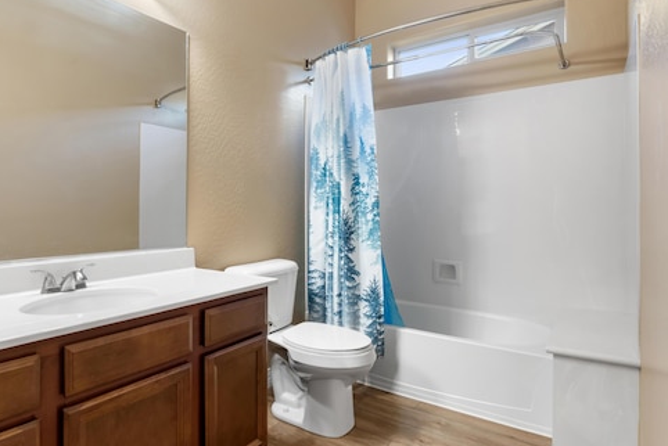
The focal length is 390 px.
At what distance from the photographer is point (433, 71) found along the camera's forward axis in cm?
292

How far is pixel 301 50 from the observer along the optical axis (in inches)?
102

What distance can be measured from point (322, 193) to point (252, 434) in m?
1.35

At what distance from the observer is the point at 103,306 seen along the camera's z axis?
4.49 feet

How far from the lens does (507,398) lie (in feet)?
6.85

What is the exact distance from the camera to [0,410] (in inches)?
33.3

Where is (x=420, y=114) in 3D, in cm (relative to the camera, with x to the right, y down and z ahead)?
(64, -83, 302)

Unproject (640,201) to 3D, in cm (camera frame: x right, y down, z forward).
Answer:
(144, -11, 198)

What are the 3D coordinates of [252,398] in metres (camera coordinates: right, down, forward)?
(-0.33, 0.69, 1.56)

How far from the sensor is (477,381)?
2.15 meters

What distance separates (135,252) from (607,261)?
2596mm

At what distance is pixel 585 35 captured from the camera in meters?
2.46

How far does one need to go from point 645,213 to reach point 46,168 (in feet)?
7.94

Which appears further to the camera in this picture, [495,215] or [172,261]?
[495,215]

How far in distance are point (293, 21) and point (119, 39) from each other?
1.25 meters

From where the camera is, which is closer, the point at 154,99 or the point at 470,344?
the point at 154,99

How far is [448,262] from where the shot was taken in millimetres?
2955

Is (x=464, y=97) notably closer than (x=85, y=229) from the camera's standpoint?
No

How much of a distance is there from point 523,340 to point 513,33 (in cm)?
203

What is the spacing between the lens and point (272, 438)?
1904 mm

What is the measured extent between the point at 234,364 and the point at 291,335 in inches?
19.8

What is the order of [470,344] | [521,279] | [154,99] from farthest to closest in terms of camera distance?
[521,279]
[470,344]
[154,99]

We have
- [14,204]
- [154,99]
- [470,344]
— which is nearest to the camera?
[14,204]
